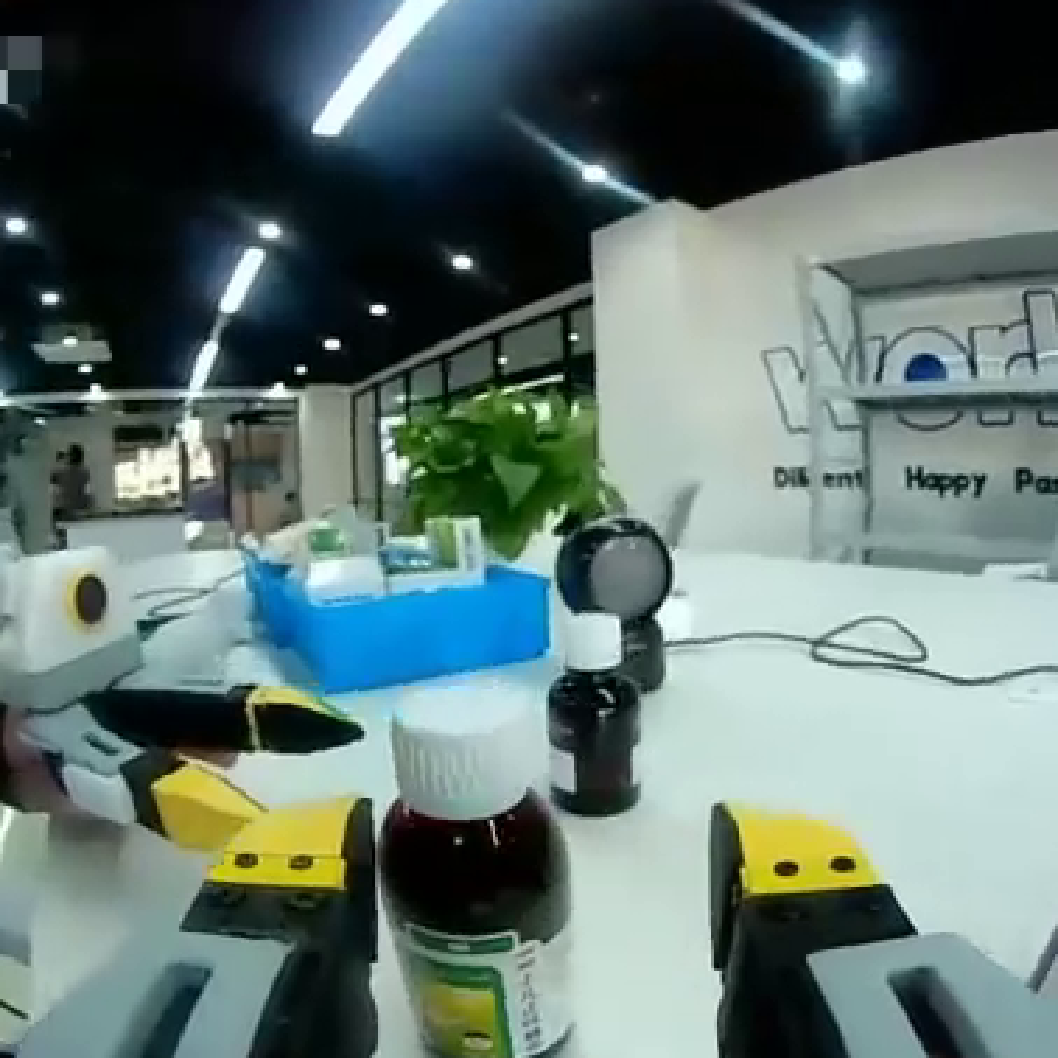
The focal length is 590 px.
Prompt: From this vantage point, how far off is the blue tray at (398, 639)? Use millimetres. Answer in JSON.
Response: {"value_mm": 473}

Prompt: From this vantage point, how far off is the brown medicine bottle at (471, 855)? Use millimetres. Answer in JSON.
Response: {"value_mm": 109}

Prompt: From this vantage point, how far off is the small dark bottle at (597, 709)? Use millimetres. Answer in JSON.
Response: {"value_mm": 272}

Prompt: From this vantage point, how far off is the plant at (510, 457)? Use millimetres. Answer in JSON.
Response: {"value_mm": 806}

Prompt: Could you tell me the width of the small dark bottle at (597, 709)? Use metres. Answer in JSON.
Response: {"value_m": 0.043}

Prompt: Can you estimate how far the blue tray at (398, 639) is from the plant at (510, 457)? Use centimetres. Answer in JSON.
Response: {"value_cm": 38.7}

